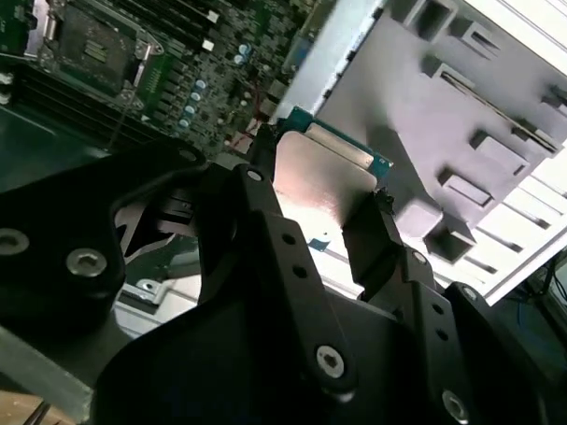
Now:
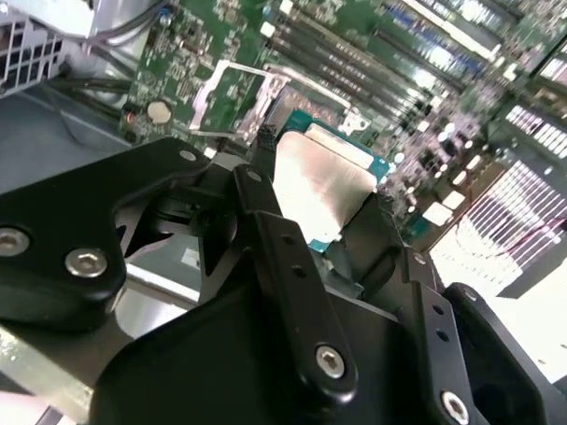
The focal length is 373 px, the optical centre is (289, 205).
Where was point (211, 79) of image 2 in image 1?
out of view
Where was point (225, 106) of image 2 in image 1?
[17, 29]
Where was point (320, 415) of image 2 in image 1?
on the gripper
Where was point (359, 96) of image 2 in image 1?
[148, 18]
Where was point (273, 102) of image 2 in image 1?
[60, 24]
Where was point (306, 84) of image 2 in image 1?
[91, 4]
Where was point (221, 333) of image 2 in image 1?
on the gripper
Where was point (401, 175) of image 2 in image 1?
[212, 106]
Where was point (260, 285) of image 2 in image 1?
on the gripper
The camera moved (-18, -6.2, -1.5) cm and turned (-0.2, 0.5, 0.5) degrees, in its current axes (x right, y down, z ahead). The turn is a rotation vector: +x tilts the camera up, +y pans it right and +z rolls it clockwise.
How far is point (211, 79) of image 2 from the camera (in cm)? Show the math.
In image 1: out of view, so can't triangulate
Estimated depth ≈ 26.0 cm
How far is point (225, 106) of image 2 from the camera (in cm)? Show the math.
In image 1: (17, 29)
Lens distortion: small
Corrected for the turn = (17, 29) rotated by (0.2, -0.5, -0.5) degrees = (10, 29)
Shift in x = 10 − 225 = -215 px
Pixels from centre = 10 − 289 = -279 px
Depth = (focal length × move right − pixels from centre × move ahead) / shift = (373 × (-18) − (-279) × (-1.5)) / (-215) = (-6714 − 418.5) / (-215) = -7132.5 / (-215) = 33.2 cm
